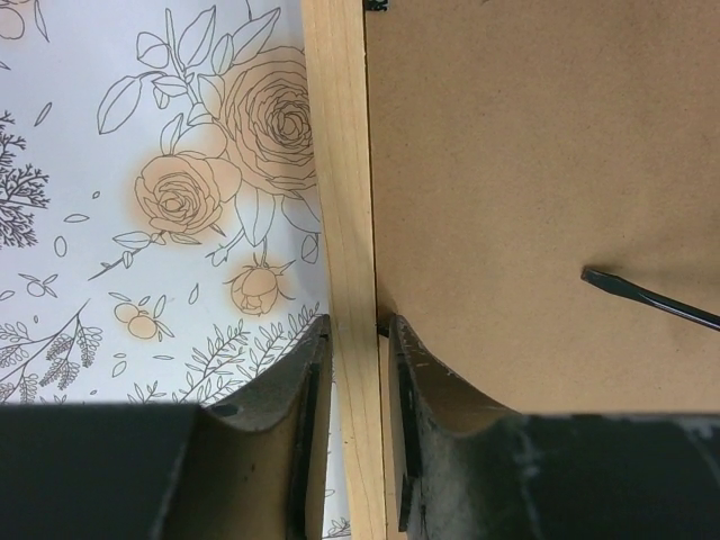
### What advance is still needed to bring the fingertips level with the brown backing board located at (546, 132)? No need to be exact.
3 cm

### How far should you strafe to line up with the brown backing board located at (546, 132)? No need to be exact.
Right by 6 cm

### Compute the distance along the gripper's forward axis from the finger tips to the light wooden strip located at (333, 21). No need to be exact.
4 cm

